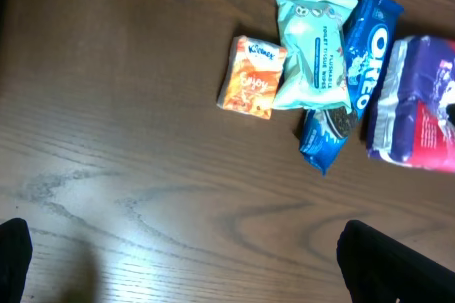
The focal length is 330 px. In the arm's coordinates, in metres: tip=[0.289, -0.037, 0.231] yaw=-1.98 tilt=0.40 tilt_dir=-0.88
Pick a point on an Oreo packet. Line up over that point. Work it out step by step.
Oreo packet: pixel (330, 123)
Where the gripper would land: (136, 132)
Gap right in the picture ≈ 0.196 m
Gap up in the picture ≈ 0.010 m
Picture right, in the arm's axes = (cos(yaw), sin(yaw)) = (cos(-1.98), sin(-1.98)) = (-0.398, -0.917)
Picture up, in the arm's axes = (-sin(yaw), cos(yaw)) = (0.917, -0.398)
Move = gap right · picture right + gap up · picture up = 0.196 · (-0.398, -0.917) + 0.010 · (0.917, -0.398) = (-0.069, -0.184) m
Goal = tip + move = (0.289, -0.037) + (-0.069, -0.184) = (0.220, -0.221) m
Length of the move = √((-0.069)² + (-0.184)²) = 0.197 m
Lined up before moving (within 0.02 m)? 0.197 ≥ 0.02, so no
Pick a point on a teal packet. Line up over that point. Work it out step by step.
Teal packet: pixel (314, 12)
Where the gripper would land: (136, 132)
Gap right in the picture ≈ 0.168 m
Gap up in the picture ≈ 0.119 m
Picture right, in the arm's axes = (cos(yaw), sin(yaw)) = (cos(-1.98), sin(-1.98)) = (-0.398, -0.917)
Picture up, in the arm's axes = (-sin(yaw), cos(yaw)) = (0.917, -0.398)
Move = gap right · picture right + gap up · picture up = 0.168 · (-0.398, -0.917) + 0.119 · (0.917, -0.398) = (0.042, -0.201) m
Goal = tip + move = (0.289, -0.037) + (0.042, -0.201) = (0.331, -0.238) m
Length of the move = √(0.042² + (-0.201)²) = 0.205 m
Lined up before moving (within 0.02 m)? 0.205 ≥ 0.02, so no
